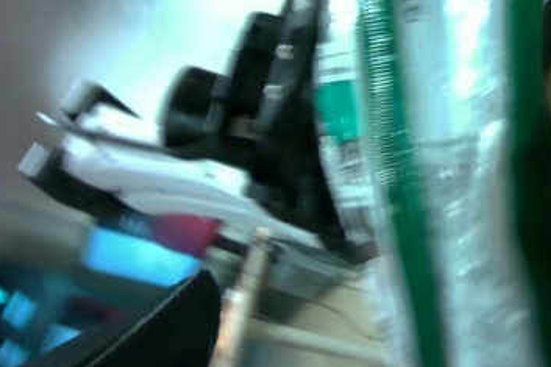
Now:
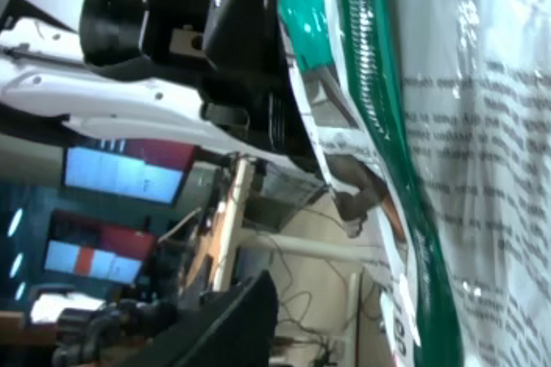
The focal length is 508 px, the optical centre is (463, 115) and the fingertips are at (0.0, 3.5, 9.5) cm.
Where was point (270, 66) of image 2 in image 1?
[305, 146]
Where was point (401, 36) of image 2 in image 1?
[405, 119]
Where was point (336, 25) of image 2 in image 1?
[360, 111]
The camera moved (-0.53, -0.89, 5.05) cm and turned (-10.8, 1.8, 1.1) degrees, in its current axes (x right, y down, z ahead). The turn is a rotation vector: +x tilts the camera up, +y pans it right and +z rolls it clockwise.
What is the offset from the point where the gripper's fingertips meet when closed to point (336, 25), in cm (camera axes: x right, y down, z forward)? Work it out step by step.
Match in image 1: (360, 111)
Lens distortion: small
Without the rotation = (360, 111) rotated by (10.8, -1.8, -1.1) degrees = (340, 16)
Shift in y = 16 - 25 = -9 px, too small to triangulate
Depth: about 11.5 cm
Right of the camera = (x - centre x) * depth / focal length = (336 - 463) * 11.5 / 508 = -2.9 cm
Down from the camera = (y - centre y) * depth / focal length = (25 - 115) * 11.5 / 508 = -2.0 cm
Offset = (right, down, depth) - fingertips = (-2.9, -2.0, 11.5) - (0.0, 3.5, 9.5) = (-2.9, -5.5, 2.0) cm
Between the fingers? no
